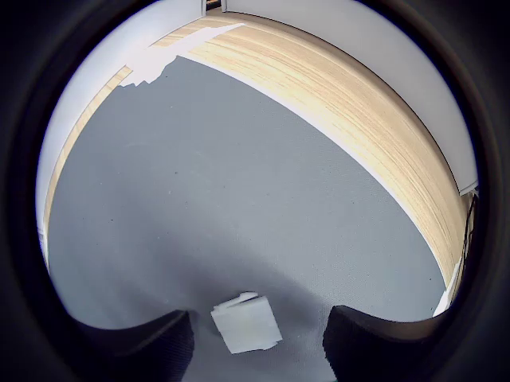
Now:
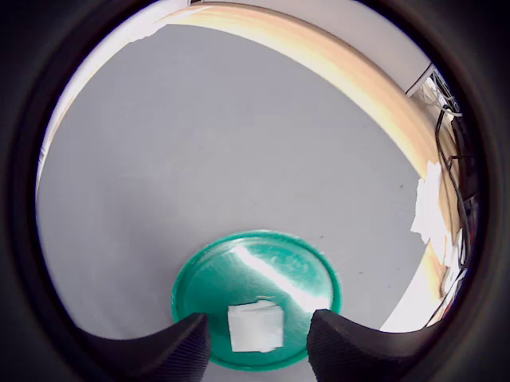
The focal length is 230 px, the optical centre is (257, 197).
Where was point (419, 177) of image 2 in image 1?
[445, 286]
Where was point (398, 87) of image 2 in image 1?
[455, 183]
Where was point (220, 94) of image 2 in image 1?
[332, 299]
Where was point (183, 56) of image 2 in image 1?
[254, 194]
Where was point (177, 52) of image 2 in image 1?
[235, 176]
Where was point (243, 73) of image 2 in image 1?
[358, 255]
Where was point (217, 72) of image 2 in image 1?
[326, 257]
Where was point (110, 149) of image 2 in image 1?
hidden
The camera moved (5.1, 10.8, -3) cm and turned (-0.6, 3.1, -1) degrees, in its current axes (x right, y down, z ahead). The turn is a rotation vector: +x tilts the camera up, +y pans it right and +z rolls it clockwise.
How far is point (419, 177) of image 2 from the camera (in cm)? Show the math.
Match in image 1: (445, 286)
Lens distortion: too large to triangulate
Depth by eye ≈ 12.5 cm
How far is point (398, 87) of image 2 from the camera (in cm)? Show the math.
Match in image 1: (455, 183)
Lens distortion: too large to triangulate
Depth by eye ≈ 14.9 cm
